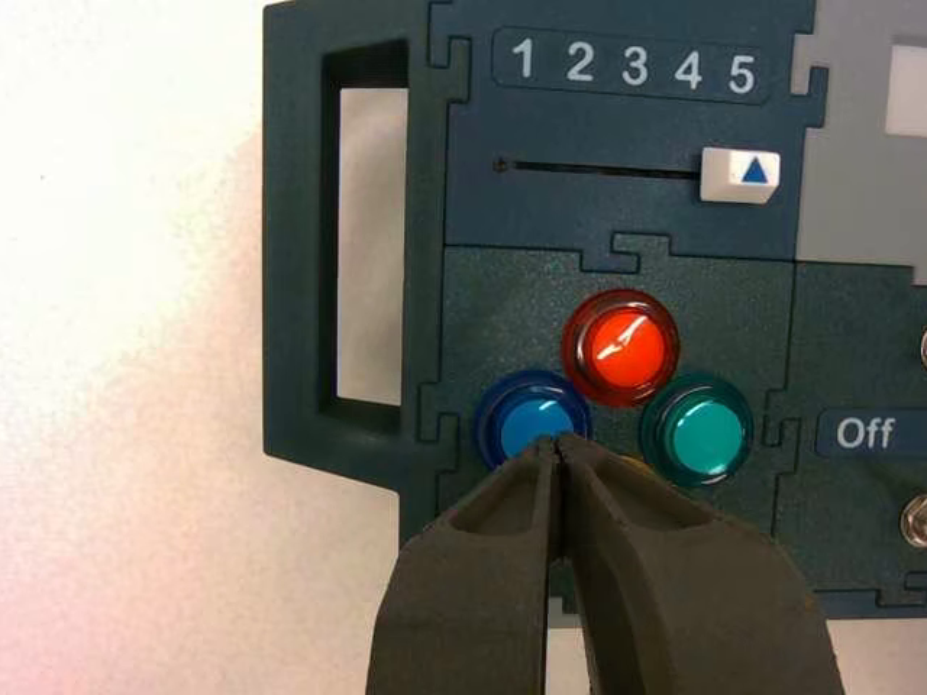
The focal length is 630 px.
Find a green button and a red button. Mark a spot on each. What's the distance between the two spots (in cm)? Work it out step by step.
Green button: pixel (697, 432), depth ~ 17.0 cm
Red button: pixel (620, 348), depth ~ 16.6 cm
Gap across the image ~ 3.1 cm
Depth gap = 17.0 - 16.6 = 0.4 cm
Total distance = sqrt(gap across the image**2 + depth gap**2) = sqrt(3.1**2 + 0.4**2) = 3.1 cm
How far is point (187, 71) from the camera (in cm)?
23.4
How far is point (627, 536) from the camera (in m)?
0.09
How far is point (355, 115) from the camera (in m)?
0.24
